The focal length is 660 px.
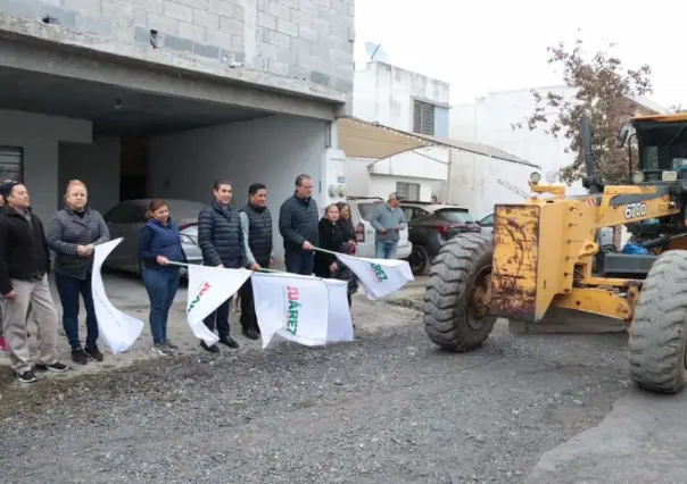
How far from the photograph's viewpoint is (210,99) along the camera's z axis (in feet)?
29.2

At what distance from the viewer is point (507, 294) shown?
5.47 metres

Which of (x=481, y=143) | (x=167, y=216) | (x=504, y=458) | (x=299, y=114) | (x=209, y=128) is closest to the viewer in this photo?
(x=504, y=458)

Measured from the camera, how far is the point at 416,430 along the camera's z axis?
14.5 feet

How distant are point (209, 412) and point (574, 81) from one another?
42.2ft

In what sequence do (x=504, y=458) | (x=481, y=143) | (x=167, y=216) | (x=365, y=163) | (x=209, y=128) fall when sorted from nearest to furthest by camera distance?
(x=504, y=458) → (x=167, y=216) → (x=209, y=128) → (x=365, y=163) → (x=481, y=143)

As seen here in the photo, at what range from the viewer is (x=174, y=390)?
5242 millimetres

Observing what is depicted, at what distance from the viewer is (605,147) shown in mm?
14258

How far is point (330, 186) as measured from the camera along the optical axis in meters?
10.9

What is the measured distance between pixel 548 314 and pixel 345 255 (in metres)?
2.46

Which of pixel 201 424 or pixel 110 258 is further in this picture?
pixel 110 258

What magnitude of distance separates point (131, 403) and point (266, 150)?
752cm

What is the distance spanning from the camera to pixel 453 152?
23.9 m

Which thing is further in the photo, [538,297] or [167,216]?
[167,216]

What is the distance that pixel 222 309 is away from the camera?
21.8 feet

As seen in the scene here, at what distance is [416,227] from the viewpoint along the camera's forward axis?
13.2 meters

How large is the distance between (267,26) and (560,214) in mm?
5553

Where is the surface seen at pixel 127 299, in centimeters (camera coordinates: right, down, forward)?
(-294, 78, 894)

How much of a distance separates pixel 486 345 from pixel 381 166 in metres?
13.5

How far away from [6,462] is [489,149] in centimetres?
2072

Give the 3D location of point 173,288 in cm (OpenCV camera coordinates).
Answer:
(-163, 44, 629)

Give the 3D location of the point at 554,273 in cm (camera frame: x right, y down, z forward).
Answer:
(177, 26, 551)

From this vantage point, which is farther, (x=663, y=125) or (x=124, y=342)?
(x=663, y=125)
